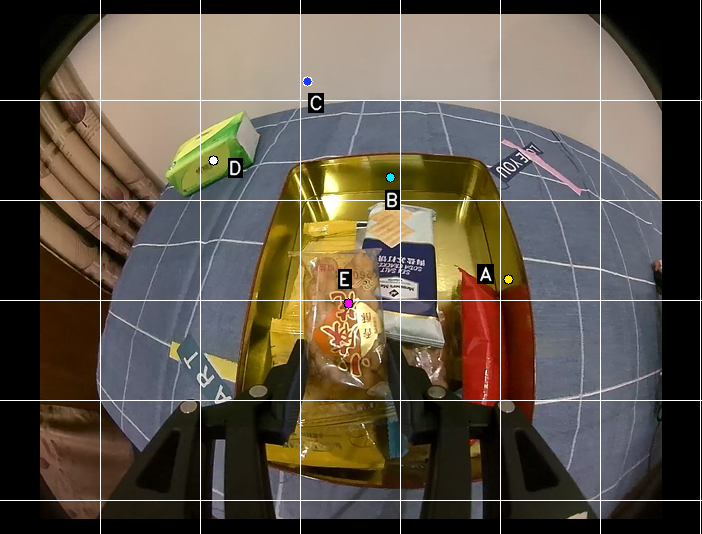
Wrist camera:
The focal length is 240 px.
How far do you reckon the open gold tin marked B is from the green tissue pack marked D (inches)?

9.6 in

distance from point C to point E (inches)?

16.1 in

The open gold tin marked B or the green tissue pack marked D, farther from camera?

the green tissue pack

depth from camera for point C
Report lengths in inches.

11.9 in

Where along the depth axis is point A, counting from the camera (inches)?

5.6 in

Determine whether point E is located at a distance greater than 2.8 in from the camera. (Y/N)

Y

